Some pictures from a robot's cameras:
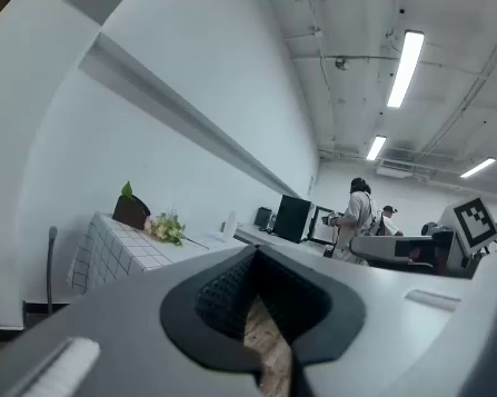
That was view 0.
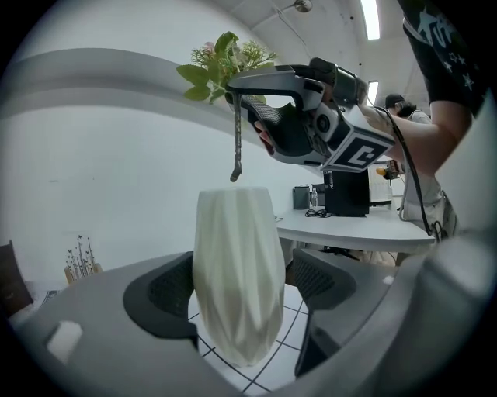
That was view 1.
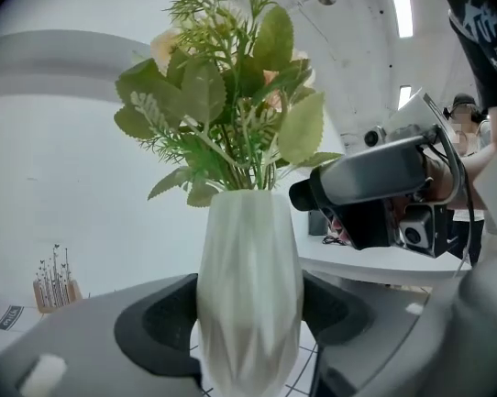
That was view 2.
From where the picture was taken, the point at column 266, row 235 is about 6 centimetres away.
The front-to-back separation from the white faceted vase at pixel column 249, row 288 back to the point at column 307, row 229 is 118 centimetres.
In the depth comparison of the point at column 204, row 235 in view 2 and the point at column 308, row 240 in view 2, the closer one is the point at column 204, row 235 in view 2.
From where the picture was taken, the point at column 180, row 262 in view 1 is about 6 centimetres away.
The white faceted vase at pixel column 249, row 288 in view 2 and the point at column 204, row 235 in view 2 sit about 50 centimetres from each other.
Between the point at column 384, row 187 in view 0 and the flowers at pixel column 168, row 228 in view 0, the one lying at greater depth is the point at column 384, row 187 in view 0.
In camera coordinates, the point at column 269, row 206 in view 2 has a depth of 7 centimetres.
